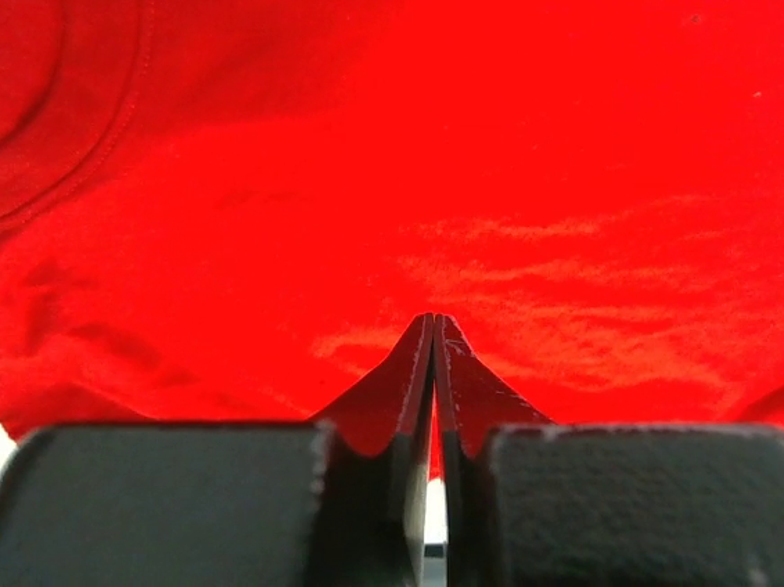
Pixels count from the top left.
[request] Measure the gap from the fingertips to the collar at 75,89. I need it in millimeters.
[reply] 113
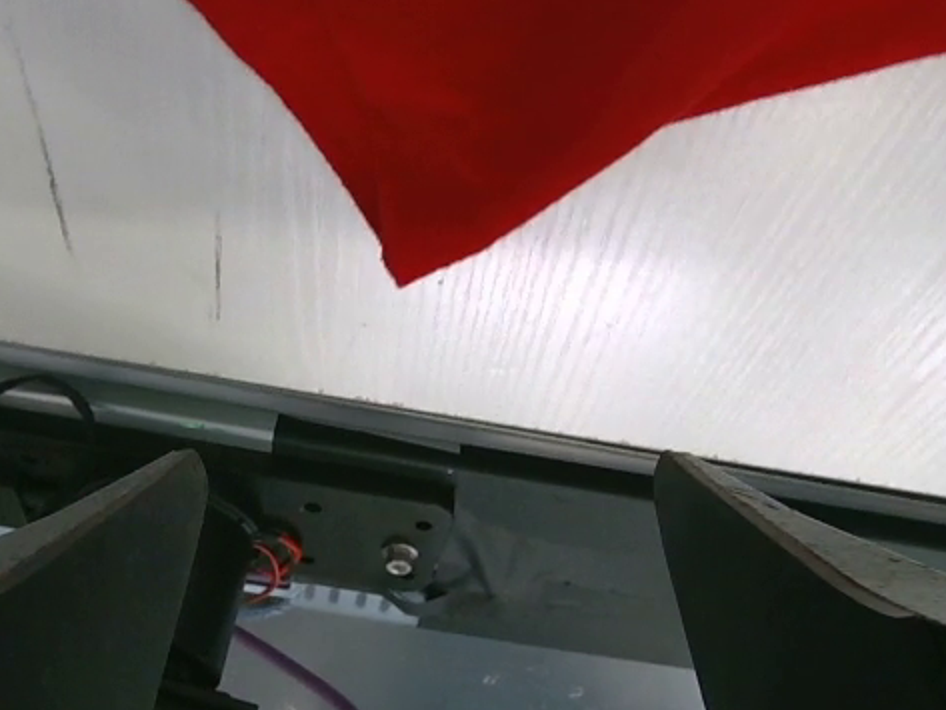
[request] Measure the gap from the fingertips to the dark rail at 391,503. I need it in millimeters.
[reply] 138
